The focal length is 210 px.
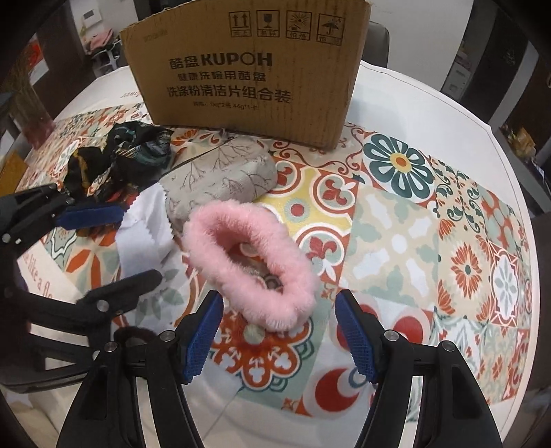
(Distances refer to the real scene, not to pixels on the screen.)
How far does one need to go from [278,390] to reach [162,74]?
29.2 centimetres

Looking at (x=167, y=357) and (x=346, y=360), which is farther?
(x=346, y=360)

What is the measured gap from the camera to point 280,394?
4.58 inches

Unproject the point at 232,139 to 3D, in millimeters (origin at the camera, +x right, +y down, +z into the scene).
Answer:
(-46, -98, 192)

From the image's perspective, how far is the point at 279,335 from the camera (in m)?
0.133

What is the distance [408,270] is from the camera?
0.149m

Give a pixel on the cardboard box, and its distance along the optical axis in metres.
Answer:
(247, 72), 0.134 metres

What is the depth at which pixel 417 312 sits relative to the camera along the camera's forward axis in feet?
0.445

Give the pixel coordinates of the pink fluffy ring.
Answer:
[247,265]

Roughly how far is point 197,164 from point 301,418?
22.5 centimetres

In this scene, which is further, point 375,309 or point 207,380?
point 375,309

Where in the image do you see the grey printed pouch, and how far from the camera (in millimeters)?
[220,176], 154 millimeters

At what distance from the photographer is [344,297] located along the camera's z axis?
0.356 feet

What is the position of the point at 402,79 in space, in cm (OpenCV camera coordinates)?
(26.6, -34.2, 30.3)

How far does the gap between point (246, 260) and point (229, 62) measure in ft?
0.533

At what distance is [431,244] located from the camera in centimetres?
15.8

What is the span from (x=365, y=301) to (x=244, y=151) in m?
0.161

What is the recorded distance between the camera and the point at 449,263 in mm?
150

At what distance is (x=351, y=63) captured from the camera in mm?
104

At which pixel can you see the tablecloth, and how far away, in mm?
(430, 241), 159 mm

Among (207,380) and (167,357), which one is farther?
(207,380)
